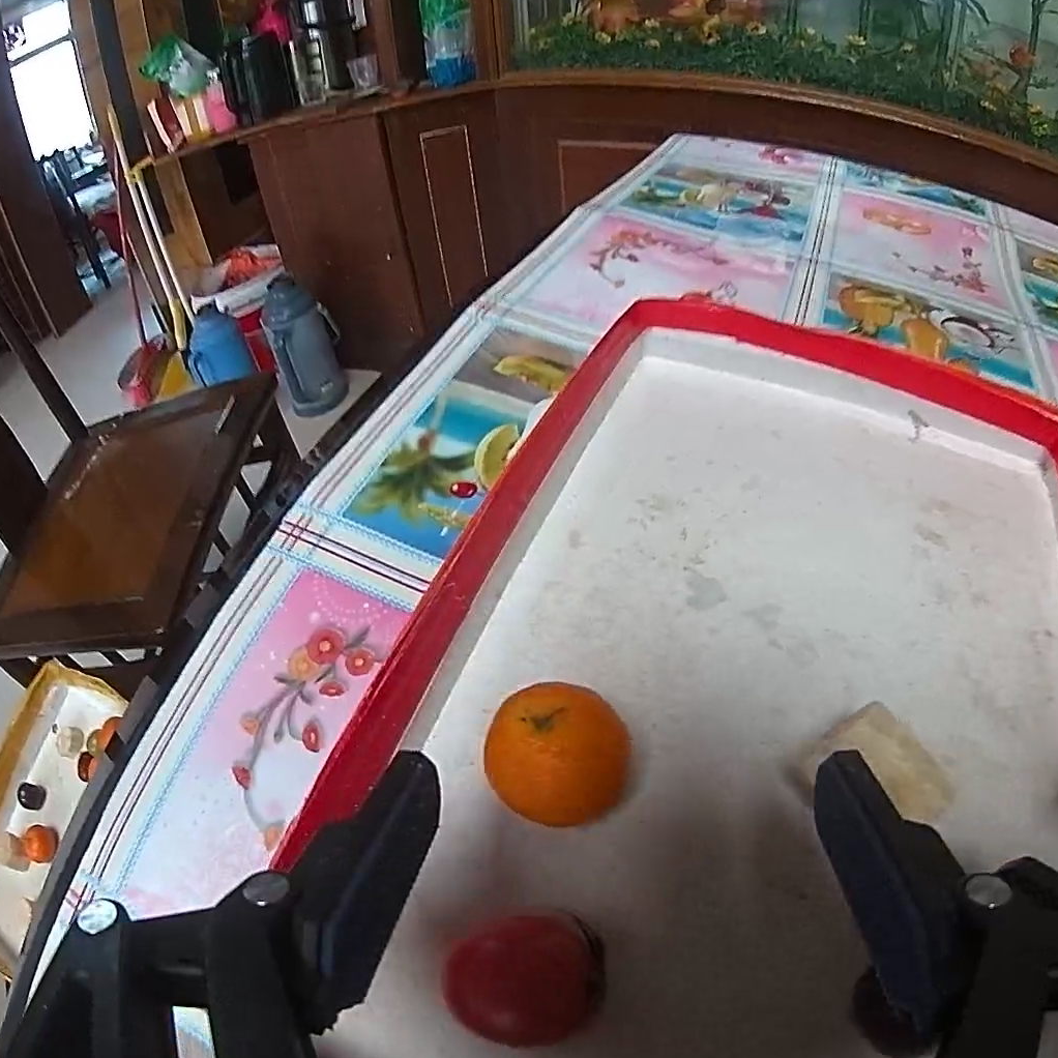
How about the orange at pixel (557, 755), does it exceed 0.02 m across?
yes
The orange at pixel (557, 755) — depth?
around 0.135 m
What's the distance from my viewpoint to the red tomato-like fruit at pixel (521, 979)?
around 0.105 m
